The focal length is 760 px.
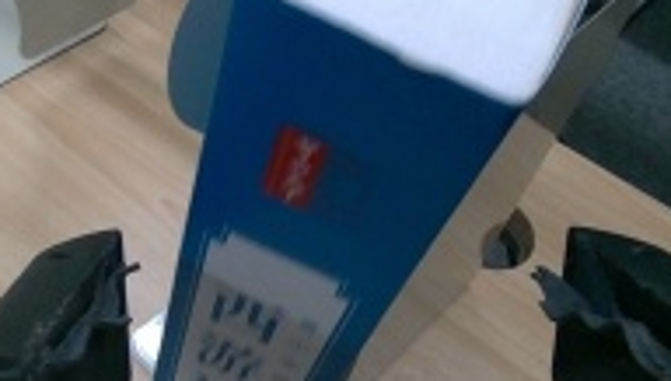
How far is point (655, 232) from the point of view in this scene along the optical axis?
0.402 meters

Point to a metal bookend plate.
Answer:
[567,99]

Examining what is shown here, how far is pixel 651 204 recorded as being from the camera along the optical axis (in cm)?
41.5

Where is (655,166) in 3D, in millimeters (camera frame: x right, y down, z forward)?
(585, -43, 1448)

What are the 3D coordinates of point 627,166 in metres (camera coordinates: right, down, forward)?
(0.530, -0.043, 1.435)

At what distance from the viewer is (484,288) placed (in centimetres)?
35.7

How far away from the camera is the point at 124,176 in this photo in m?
0.359

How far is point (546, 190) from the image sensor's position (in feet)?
1.338

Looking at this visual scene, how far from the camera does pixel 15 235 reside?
1.071ft

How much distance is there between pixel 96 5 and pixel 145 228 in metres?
0.128

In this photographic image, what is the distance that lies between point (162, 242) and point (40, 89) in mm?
117

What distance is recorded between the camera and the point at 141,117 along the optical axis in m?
0.387

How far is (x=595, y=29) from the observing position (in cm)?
23.7

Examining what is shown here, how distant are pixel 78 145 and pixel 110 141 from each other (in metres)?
0.015

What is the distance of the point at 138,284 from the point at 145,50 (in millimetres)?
154
